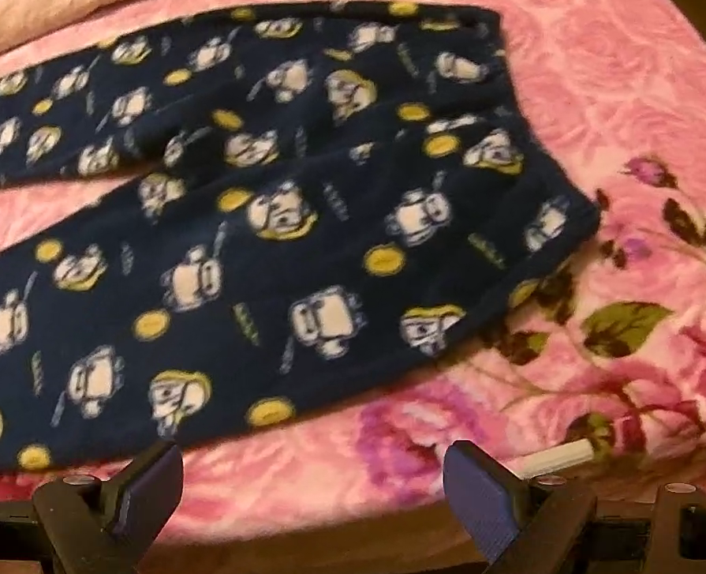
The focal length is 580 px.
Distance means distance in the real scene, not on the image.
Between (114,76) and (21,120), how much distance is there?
0.14 metres

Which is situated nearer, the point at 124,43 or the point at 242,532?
the point at 242,532

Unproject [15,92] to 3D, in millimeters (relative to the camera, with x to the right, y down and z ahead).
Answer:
(-473, -282, 700)

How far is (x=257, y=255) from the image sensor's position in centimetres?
49.6

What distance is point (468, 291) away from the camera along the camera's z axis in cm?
45.4

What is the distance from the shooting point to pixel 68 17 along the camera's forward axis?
0.76 m

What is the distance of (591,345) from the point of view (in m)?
0.43

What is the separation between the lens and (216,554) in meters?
0.41

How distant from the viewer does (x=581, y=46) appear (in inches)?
23.46

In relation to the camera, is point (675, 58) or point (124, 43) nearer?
point (675, 58)

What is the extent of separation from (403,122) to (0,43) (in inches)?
27.02

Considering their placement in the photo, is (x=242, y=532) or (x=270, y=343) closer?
(x=242, y=532)

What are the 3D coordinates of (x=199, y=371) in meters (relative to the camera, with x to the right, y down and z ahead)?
(-0.120, 0.067, 0.448)

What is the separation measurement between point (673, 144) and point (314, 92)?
37.2 centimetres

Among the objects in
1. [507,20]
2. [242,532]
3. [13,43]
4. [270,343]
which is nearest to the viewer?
[242,532]

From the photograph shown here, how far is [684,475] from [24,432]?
23.01 inches

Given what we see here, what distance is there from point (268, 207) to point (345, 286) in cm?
10.9

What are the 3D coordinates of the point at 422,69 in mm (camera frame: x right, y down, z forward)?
(75, -226, 577)

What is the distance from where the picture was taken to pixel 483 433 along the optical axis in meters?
0.41

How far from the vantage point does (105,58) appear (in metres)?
0.70

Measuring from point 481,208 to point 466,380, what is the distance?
14.7 cm

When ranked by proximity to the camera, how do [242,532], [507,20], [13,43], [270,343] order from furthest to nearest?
1. [13,43]
2. [507,20]
3. [270,343]
4. [242,532]

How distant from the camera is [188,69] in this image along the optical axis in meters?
0.66
